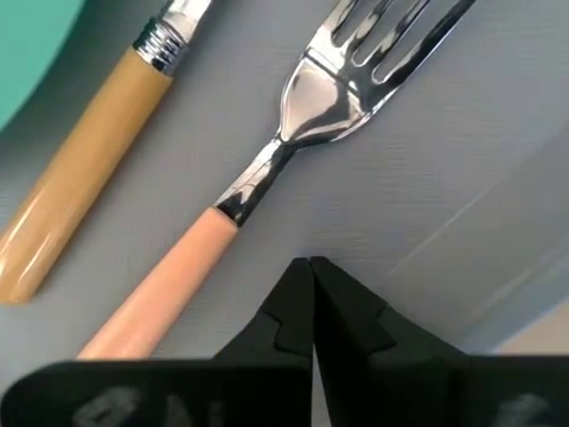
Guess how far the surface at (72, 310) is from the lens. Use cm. ~12.2 centimetres
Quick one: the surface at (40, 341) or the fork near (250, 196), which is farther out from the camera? the surface at (40, 341)
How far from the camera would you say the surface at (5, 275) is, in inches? ~4.2 inches
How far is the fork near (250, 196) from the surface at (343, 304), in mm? ~40 millimetres
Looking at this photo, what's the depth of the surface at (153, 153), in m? ~0.108 metres
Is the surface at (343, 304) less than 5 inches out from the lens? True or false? true
